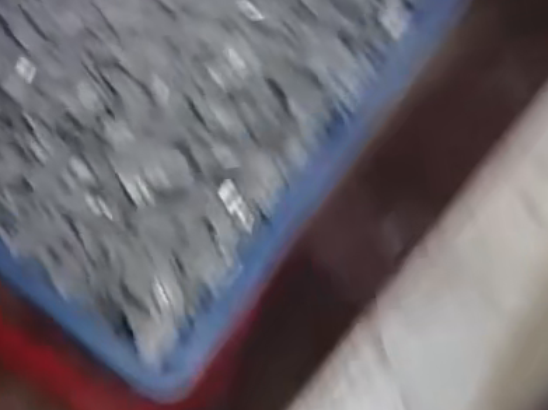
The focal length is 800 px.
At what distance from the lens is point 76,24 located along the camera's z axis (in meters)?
0.551

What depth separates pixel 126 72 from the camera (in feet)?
1.768

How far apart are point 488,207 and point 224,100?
191 mm

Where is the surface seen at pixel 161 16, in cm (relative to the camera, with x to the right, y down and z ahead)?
(-8.0, -13.7, 57.0)

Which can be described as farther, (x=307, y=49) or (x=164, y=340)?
(x=307, y=49)

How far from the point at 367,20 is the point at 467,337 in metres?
0.312

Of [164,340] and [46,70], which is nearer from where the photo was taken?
[164,340]

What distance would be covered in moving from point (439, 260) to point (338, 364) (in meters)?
0.075

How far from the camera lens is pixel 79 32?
54.9 centimetres

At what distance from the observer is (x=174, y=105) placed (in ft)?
1.758

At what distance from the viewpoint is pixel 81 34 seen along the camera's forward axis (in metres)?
0.549

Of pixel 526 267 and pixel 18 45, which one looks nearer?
pixel 526 267

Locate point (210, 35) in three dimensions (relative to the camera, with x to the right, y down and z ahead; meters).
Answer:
(-0.045, -0.121, 0.568)

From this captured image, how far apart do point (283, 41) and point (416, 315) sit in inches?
10.38

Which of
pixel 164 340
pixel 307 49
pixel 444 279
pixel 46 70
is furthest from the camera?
pixel 307 49

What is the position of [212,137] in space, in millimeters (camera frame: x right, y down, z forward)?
(-42, -45, 542)

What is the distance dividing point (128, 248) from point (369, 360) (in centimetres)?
18.1

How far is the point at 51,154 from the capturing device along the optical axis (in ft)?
1.694

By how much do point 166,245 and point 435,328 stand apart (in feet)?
0.579

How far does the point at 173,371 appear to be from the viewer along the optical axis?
47.2 centimetres

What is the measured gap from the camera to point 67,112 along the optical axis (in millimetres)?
522

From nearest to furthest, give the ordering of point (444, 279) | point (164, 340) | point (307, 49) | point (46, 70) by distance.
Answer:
1. point (444, 279)
2. point (164, 340)
3. point (46, 70)
4. point (307, 49)

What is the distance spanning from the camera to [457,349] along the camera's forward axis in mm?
411
